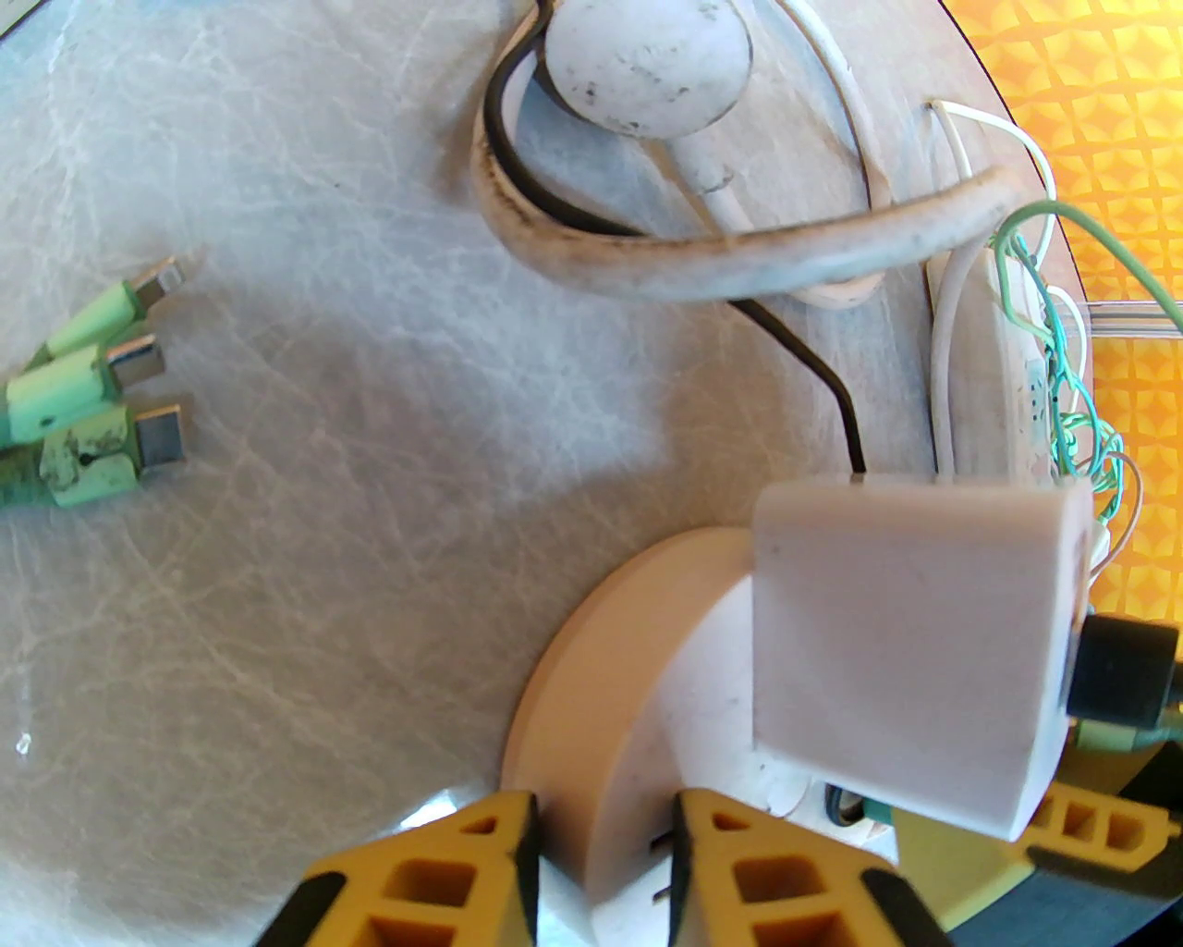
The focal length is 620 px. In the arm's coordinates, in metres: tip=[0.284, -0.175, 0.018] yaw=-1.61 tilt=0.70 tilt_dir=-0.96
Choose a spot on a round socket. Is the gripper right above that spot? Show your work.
Round socket: at (592, 647)
Spot straight below the gripper: (552, 779)
Offset right in the picture ≈ 0.008 m
Offset up in the picture ≈ 0.021 m
Picture right, in the arm's axes = (cos(yaw), sin(yaw)) = (cos(-1.61), sin(-1.61)) = (-0.039, -0.999)
Picture up, in the arm's axes = (-sin(yaw), cos(yaw)) = (0.999, -0.039)
Move = offset right × picture right + offset up × picture up = 0.008 × (-0.039, -0.999) + 0.021 × (0.999, -0.039) = (0.021, -0.009) m
Goal = tip + move = (0.284, -0.175) + (0.021, -0.009) = (0.305, -0.184) m
Distance to move = √(0.021² + (-0.009)²) = 0.023 m
Lined up (within 0.02 m)? 0.023 ≥ 0.02, so no
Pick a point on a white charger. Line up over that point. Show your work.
White charger: at (906, 638)
Spot straight below the gripper: (552, 779)
Offset right in the picture ≈ 0.030 m
Offset up in the picture ≈ 0.027 m
Picture right, in the arm's axes = (cos(yaw), sin(yaw)) = (cos(-1.61), sin(-1.61)) = (-0.039, -0.999)
Picture up, in the arm's axes = (-sin(yaw), cos(yaw)) = (0.999, -0.039)
Move = offset right × picture right + offset up × picture up = 0.030 × (-0.039, -0.999) + 0.027 × (0.999, -0.039) = (0.026, -0.031) m
Goal = tip + move = (0.284, -0.175) + (0.026, -0.031) = (0.310, -0.206) m
Distance to move = √(0.026² + (-0.031)²) = 0.040 m
Already lined up (within 0.02 m)? 0.040 ≥ 0.02, so no
